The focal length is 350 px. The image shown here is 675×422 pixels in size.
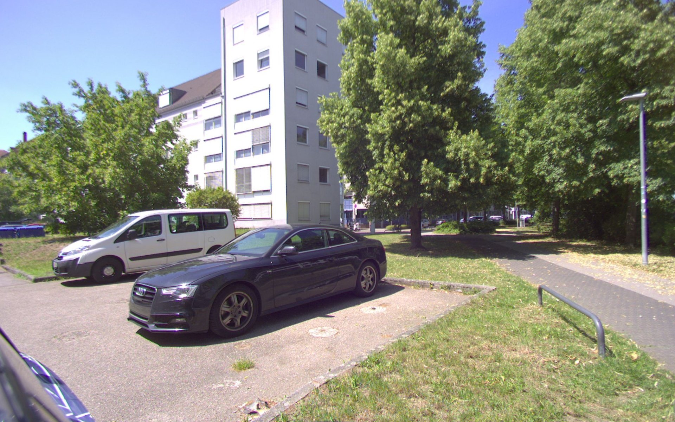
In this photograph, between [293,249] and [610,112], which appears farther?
[610,112]

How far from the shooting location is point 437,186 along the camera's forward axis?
468 inches

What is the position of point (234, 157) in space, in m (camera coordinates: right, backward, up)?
(-8.66, -30.98, 4.53)

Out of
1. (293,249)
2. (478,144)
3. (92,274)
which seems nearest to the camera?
(293,249)

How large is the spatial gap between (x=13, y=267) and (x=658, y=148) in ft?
72.6

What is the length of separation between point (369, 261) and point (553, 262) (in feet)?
22.9

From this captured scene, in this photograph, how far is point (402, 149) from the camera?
41.7 ft

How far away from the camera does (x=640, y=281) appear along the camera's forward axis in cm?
745

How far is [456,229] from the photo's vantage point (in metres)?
28.0

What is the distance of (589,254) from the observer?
12.6 m

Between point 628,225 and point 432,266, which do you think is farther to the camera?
point 628,225

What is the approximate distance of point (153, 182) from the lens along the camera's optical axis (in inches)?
670

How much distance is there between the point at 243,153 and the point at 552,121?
77.5 feet

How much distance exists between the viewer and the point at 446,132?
12.7 metres

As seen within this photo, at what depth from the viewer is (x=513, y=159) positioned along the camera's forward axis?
1251cm

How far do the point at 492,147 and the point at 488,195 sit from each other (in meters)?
1.81

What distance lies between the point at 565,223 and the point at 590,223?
751cm

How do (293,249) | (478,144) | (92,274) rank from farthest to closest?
(478,144)
(92,274)
(293,249)

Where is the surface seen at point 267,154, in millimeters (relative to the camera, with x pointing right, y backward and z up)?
(-5377, -28906, 4430)

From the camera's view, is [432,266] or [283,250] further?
[432,266]

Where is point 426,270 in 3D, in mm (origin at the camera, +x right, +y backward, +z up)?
(2433, -9009, -1512)

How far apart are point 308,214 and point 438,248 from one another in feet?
48.3

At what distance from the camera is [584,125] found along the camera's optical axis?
1207cm
